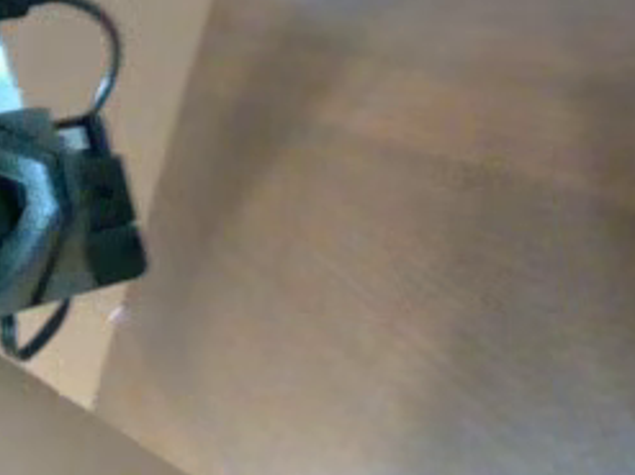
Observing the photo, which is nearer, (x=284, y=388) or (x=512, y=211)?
(x=512, y=211)

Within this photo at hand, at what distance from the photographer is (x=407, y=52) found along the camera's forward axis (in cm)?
47.2

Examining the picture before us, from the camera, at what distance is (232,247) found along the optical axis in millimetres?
656

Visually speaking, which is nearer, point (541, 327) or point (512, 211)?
point (541, 327)

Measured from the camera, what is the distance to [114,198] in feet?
1.008

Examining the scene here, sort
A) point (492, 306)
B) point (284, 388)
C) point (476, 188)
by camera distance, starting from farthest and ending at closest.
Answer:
1. point (284, 388)
2. point (476, 188)
3. point (492, 306)

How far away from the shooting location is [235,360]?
0.591 meters

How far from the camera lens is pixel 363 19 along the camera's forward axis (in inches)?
21.15

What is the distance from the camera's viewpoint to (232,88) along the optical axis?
756 mm

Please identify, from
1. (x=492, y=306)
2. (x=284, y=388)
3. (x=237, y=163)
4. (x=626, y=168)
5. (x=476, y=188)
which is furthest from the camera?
(x=237, y=163)

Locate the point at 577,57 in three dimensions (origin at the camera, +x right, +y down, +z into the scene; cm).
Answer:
(10.0, -7.0, 34.4)

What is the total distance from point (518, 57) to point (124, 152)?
0.613 metres

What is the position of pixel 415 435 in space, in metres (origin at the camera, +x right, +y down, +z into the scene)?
(0.042, 0.088, 0.375)

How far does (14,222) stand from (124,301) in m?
0.703

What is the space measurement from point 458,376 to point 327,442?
11.3cm

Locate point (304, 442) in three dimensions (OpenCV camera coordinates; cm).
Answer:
(-0.8, 11.6, 46.7)

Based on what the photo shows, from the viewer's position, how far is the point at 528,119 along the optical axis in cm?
36.2

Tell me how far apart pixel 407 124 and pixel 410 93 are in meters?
0.020

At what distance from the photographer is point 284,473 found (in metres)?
0.480

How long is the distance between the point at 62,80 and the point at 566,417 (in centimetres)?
69.8

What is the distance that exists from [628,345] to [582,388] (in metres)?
0.023

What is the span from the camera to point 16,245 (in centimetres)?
24.6
